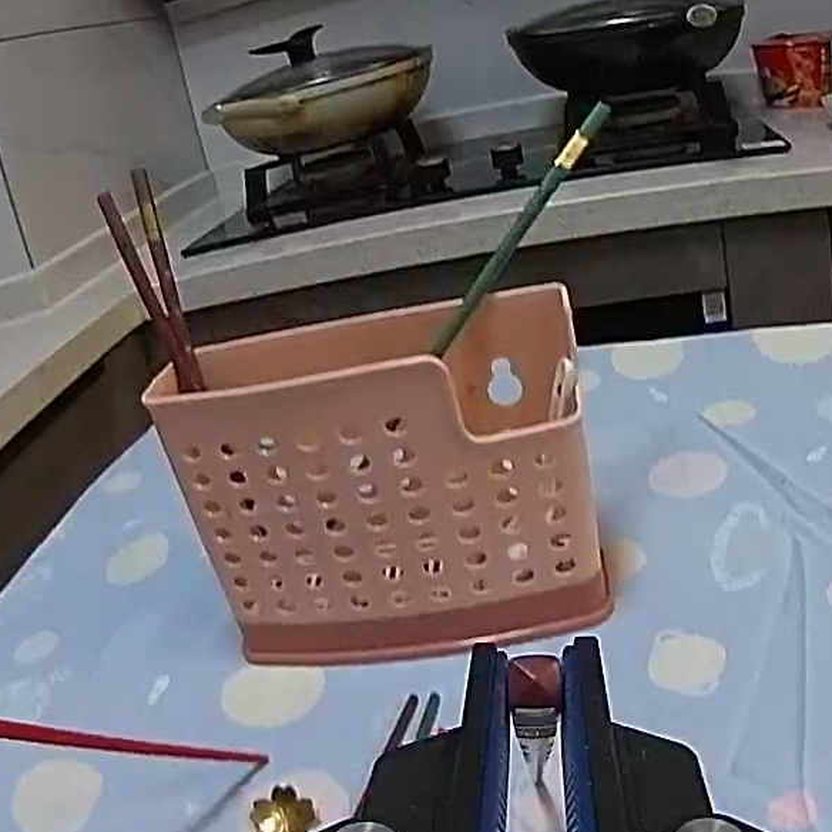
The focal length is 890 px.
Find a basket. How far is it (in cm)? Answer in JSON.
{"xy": [378, 496], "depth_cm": 36.8}
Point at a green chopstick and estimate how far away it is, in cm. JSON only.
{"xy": [489, 278], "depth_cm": 38.9}
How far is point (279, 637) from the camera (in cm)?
41.0
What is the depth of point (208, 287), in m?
0.95
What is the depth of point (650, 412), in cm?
57.6
